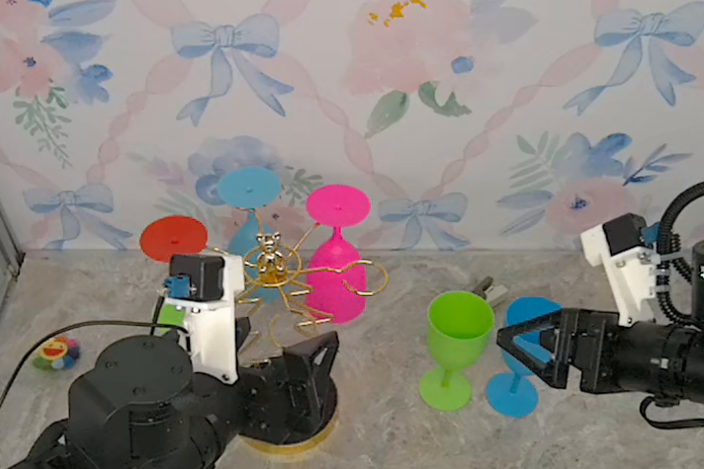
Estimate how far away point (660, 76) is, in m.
1.021
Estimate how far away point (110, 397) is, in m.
0.419
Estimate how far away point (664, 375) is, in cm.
56.5
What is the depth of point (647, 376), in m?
0.575
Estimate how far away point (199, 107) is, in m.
1.058
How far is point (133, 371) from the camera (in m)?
0.434
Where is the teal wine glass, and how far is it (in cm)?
(248, 190), 88.1 cm
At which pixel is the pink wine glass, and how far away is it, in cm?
(336, 270), 80.9 cm
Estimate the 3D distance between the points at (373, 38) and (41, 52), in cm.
44.6
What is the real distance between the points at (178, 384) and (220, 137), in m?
0.747
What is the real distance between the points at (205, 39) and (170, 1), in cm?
6.4
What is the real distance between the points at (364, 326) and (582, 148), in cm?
42.5
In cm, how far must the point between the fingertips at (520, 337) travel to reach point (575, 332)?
9.7
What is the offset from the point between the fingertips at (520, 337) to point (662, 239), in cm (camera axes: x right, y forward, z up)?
8.6, -9.8, 7.8
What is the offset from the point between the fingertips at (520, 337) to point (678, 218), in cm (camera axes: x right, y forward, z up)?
9.2, -11.2, 9.2
